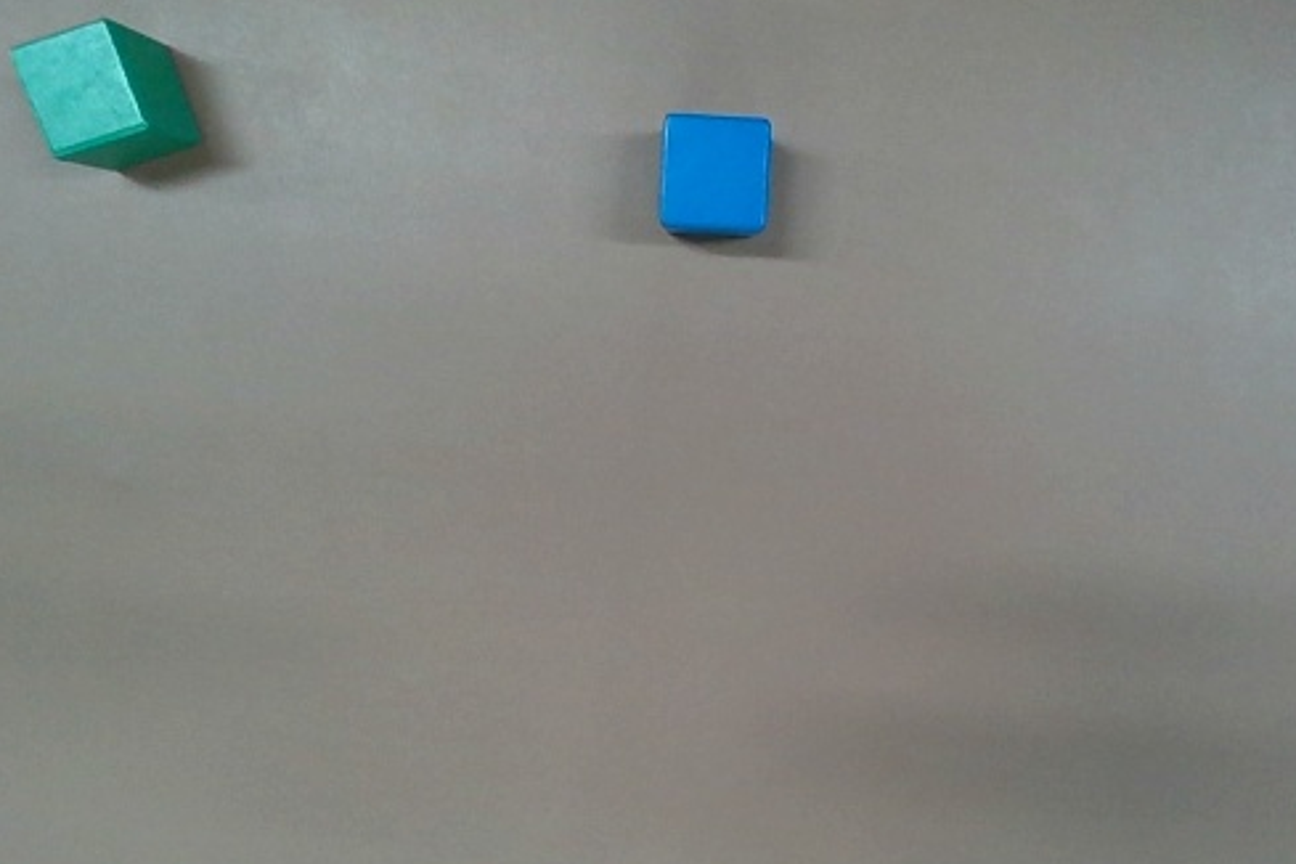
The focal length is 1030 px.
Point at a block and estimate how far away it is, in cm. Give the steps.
Pixel: (102, 83)
Edge pixels: (38, 118), (176, 72)
Span in the image = sqrt((176 - 38)^2 + (118 - 72)^2) = 145 px
Real span: about 6.6 cm
Depth = focal length * real span / span in the image = 1030 * 6.6 / 145 = 46.9 cm
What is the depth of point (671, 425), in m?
0.542
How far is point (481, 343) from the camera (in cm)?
53.4
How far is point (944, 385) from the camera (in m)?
0.535
